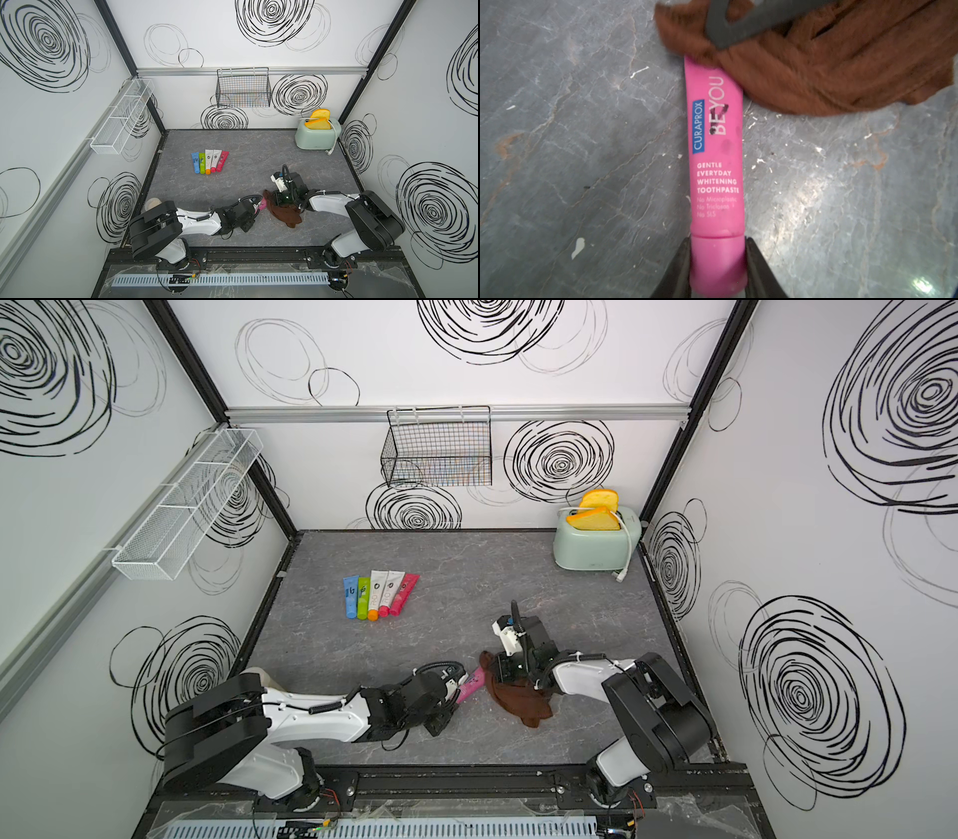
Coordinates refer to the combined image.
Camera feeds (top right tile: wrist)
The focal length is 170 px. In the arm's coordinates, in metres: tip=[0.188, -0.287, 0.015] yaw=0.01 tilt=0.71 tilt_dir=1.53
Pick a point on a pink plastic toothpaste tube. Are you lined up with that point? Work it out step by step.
Pink plastic toothpaste tube: at (716, 167)
Where the gripper would land if lowered straight down: (717, 244)
Gap right in the image ~ -0.001 m
Gap up in the image ~ 0.039 m
Image right, in the arm's axes = (cos(yaw), sin(yaw)) = (cos(0.01), sin(0.01)) = (1.000, 0.010)
Image up, in the arm's axes = (-sin(yaw), cos(yaw)) = (-0.010, 1.000)
Move = gap right * image right + gap up * image up = -0.001 * (1.000, 0.010) + 0.039 * (-0.010, 1.000) = (-0.001, 0.039) m
Goal = tip + move = (0.188, -0.287) + (-0.001, 0.039) = (0.187, -0.248) m
Distance to move = sqrt((-0.001)**2 + 0.039**2) = 0.039 m
Lined up (within 0.02 m)? 0.039 >= 0.02, so no
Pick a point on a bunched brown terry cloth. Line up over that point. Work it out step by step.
Bunched brown terry cloth: at (829, 72)
Where the gripper would land if lowered straight down: (717, 244)
Gap right in the image ~ 0.079 m
Gap up in the image ~ 0.105 m
Image right, in the arm's axes = (cos(yaw), sin(yaw)) = (cos(0.01), sin(0.01)) = (1.000, 0.010)
Image up, in the arm's axes = (-sin(yaw), cos(yaw)) = (-0.010, 1.000)
Move = gap right * image right + gap up * image up = 0.079 * (1.000, 0.010) + 0.105 * (-0.010, 1.000) = (0.078, 0.106) m
Goal = tip + move = (0.188, -0.287) + (0.078, 0.106) = (0.266, -0.181) m
Distance to move = sqrt(0.078**2 + 0.106**2) = 0.132 m
Lined up before moving (within 0.02 m)? 0.132 >= 0.02, so no
